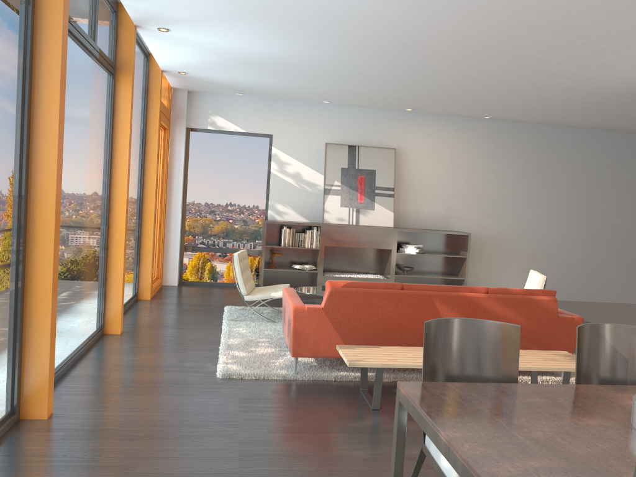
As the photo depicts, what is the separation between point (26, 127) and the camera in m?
3.32

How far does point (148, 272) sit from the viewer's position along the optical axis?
7.59m

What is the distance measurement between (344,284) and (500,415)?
253 centimetres

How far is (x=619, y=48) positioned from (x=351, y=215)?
15.4ft

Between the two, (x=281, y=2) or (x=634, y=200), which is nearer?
(x=281, y=2)

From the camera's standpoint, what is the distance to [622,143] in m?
10.1

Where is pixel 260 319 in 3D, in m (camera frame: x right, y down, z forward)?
(-0.69, 1.04, 6.65)

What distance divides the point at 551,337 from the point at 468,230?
5008mm

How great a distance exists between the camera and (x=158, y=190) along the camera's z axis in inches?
338

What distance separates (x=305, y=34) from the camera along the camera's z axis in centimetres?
548

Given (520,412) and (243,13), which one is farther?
(243,13)

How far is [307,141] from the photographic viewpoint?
9.24 m

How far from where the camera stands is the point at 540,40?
518cm

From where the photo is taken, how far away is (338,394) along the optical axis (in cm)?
431

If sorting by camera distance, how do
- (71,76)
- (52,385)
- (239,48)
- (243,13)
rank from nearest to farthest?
(52,385) < (71,76) < (243,13) < (239,48)

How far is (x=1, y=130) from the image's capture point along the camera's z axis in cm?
305

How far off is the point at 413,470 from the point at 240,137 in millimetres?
7316

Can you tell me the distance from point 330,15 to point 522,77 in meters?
2.92

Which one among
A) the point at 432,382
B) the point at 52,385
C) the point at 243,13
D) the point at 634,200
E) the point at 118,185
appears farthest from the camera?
the point at 634,200

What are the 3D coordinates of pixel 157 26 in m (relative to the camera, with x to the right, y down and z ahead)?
(-1.61, -2.08, 5.53)

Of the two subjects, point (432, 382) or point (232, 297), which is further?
point (232, 297)

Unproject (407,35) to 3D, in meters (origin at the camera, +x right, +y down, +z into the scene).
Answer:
(0.86, -1.91, 5.29)

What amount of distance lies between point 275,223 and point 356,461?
242 inches
